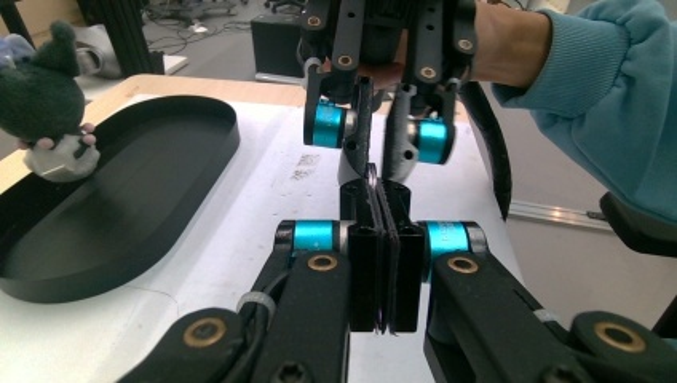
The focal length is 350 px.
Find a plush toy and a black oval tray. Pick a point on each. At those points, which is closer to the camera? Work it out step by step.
Plush toy: pixel (40, 93), depth ≈ 26.7 cm
Black oval tray: pixel (90, 229), depth ≈ 31.4 cm
Compare the depths: 26.7 < 31.4
Closer to the camera: plush toy
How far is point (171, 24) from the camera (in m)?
3.01
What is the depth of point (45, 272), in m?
0.28
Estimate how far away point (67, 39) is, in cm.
27.3
